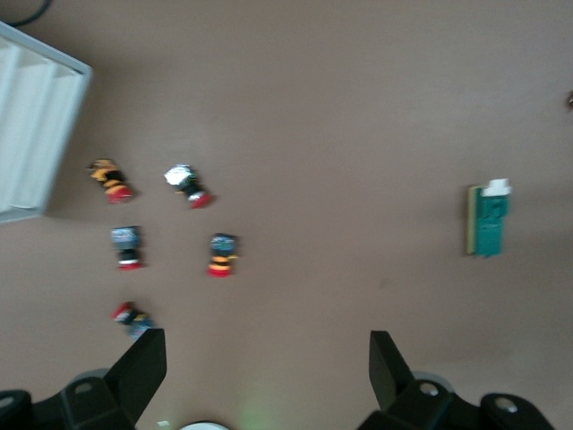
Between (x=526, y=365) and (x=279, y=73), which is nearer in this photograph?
(x=279, y=73)

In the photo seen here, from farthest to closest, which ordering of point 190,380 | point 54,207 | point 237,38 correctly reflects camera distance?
point 190,380 → point 54,207 → point 237,38

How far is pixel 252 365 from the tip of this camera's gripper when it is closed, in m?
0.565

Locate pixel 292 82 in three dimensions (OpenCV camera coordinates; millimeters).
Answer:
(5, -237, 602)

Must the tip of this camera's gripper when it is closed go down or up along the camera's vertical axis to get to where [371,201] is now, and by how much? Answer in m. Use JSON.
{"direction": "up", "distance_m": 0.094}

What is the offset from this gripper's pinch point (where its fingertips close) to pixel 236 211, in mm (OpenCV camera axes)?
(-86, -75, 472)

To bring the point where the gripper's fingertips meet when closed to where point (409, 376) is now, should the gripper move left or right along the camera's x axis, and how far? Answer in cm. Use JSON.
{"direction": "right", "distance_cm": 5.1}

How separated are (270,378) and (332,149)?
1.503 ft

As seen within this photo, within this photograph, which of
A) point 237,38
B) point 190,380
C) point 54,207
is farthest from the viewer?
point 190,380

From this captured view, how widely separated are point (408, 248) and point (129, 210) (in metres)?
0.521

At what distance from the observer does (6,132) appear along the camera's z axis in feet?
1.660

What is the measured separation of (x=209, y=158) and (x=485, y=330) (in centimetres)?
61.4

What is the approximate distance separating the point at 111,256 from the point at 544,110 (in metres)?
0.828

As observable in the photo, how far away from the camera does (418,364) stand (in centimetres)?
67.3

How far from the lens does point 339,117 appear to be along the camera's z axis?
60.9 cm

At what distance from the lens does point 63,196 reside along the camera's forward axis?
63.9cm

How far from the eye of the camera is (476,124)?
0.607 meters

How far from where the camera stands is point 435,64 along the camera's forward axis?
0.594 meters

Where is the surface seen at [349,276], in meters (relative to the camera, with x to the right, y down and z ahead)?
(0.113, 0.107, 0.650)

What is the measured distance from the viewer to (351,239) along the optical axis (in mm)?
639

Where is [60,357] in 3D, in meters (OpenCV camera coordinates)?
(-0.456, 0.277, 0.685)

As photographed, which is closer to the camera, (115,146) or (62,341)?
(115,146)

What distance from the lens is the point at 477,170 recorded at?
2.028 feet

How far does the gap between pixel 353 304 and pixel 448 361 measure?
0.222m

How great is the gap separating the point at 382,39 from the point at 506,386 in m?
0.695

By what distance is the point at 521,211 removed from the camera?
0.627m

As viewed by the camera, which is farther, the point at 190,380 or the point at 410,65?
the point at 190,380
